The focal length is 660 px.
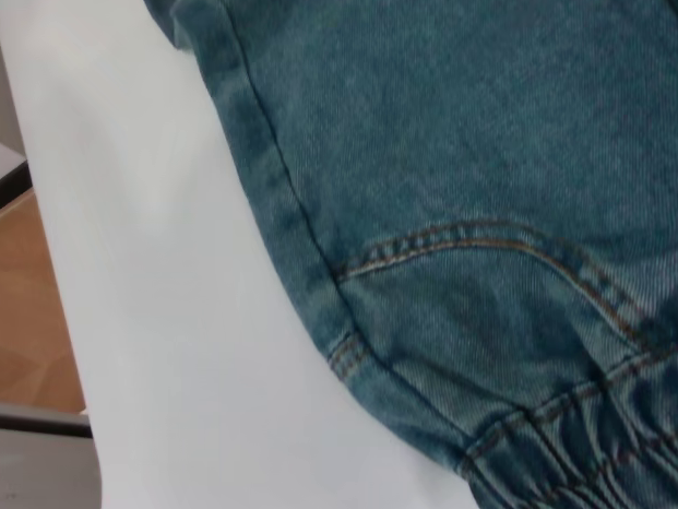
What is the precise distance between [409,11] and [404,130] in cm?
5.5

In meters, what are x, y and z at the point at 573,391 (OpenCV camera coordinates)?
(0.078, 0.046, 0.221)

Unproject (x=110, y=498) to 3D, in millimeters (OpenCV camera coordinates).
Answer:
(-94, 101, 276)

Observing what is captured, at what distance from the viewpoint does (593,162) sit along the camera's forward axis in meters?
0.237

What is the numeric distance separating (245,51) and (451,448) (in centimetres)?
19.6

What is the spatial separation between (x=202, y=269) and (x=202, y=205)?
0.031 metres

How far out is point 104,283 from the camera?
309 mm

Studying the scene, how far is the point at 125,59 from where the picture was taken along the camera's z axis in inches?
13.75

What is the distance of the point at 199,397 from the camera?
273 millimetres

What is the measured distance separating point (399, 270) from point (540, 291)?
5.3cm

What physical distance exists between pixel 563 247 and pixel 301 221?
10.5cm

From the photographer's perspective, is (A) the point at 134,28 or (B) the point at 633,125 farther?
(A) the point at 134,28

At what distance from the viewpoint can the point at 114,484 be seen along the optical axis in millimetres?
277

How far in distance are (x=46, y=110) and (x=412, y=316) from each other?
0.238 meters

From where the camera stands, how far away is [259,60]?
30.3cm

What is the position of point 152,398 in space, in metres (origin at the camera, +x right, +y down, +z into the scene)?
(-0.079, 0.061, 0.281)

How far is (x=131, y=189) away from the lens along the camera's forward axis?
32.1 centimetres

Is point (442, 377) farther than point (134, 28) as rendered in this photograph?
No

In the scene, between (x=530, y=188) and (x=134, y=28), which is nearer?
(x=530, y=188)

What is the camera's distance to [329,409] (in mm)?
251

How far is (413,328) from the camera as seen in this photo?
24.5 centimetres
